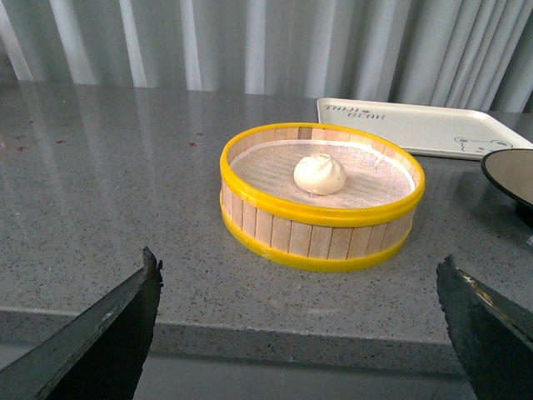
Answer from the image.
Along the gripper's forward direction, how far do the fingertips have left to the yellow-rimmed wooden steamer basket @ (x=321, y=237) in cm?
15.2 cm
Question for the scene: gripper goes 50 cm ahead in its facing direction — is the white pleated bun still beyond it? (yes/no)
no
Please say if the yellow-rimmed wooden steamer basket is on the left or right of the tool.
right
In which direction and by how much should the end effector translate sideways to align with the white pleated bun in cm?
right by 4.8 cm
